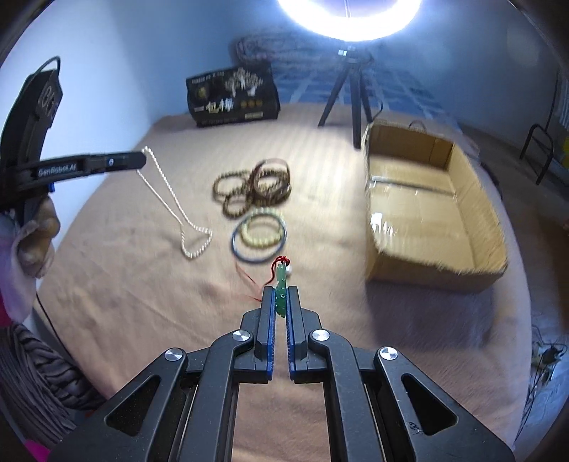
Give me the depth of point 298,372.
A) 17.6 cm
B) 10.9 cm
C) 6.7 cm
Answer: C) 6.7 cm
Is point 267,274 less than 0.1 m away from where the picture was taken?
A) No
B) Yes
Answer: A) No
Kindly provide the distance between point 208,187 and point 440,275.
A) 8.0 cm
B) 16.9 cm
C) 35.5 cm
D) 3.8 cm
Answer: C) 35.5 cm
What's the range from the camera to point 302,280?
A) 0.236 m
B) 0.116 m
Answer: A) 0.236 m
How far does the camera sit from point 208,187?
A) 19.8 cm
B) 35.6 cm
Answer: B) 35.6 cm
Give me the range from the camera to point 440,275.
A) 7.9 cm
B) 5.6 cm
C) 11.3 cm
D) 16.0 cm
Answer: D) 16.0 cm
